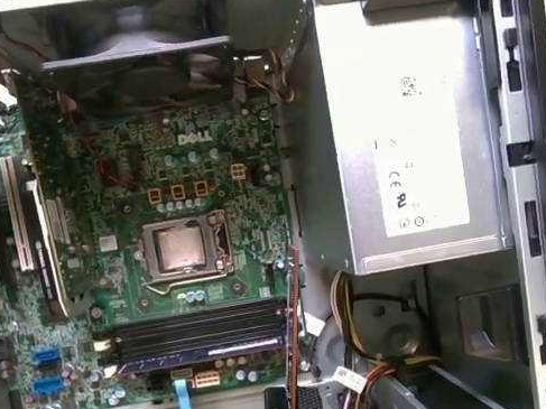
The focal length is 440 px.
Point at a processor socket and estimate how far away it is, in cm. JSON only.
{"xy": [185, 249], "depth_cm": 34.9}
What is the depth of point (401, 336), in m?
0.380
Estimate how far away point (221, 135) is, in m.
0.349
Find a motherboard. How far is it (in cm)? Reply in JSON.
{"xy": [133, 232], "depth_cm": 35.1}
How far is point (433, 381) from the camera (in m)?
0.305
